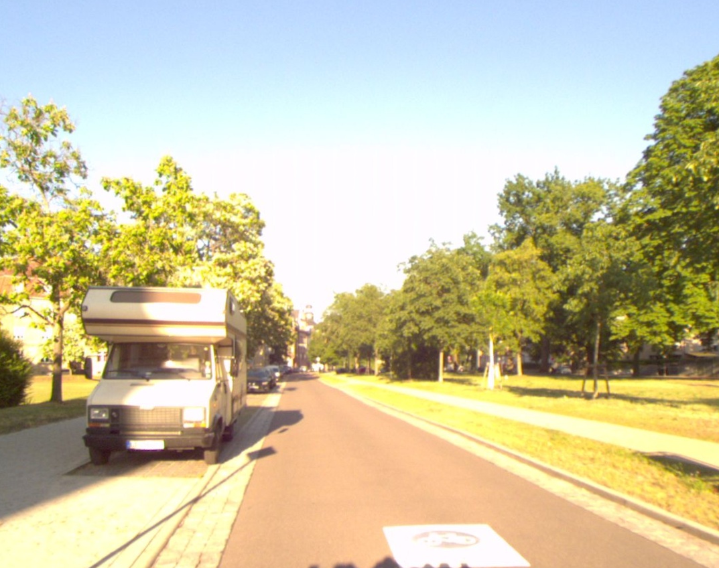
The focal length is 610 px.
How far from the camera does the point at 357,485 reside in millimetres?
8991

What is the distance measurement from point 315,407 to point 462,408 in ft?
19.3

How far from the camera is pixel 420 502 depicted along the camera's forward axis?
788 cm

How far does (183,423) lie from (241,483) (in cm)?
122

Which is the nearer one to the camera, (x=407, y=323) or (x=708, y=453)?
(x=708, y=453)

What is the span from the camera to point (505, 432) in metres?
15.4

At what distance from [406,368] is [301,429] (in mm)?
36480

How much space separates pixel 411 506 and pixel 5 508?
5112 mm

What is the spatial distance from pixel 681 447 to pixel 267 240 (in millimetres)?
40676

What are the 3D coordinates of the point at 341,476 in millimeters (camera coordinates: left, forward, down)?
(289, 8816, 2885)

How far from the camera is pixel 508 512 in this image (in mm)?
7418

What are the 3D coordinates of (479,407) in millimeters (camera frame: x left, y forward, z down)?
(-4907, 24720, 5134)

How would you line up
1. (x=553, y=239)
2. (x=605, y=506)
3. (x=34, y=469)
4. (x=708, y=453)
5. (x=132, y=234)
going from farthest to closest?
(x=553, y=239), (x=132, y=234), (x=708, y=453), (x=34, y=469), (x=605, y=506)

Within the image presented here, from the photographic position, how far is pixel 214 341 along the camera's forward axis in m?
9.48

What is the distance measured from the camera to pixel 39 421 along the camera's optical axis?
1513 centimetres

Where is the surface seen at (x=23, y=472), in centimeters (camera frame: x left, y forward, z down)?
(506, 882, 283)

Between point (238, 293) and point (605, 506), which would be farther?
point (238, 293)

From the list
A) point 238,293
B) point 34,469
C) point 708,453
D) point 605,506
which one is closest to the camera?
point 605,506

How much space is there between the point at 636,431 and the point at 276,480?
9.86 m

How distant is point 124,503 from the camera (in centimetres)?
709

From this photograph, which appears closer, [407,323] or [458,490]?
[458,490]

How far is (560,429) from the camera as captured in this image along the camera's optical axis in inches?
617

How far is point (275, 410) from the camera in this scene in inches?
890
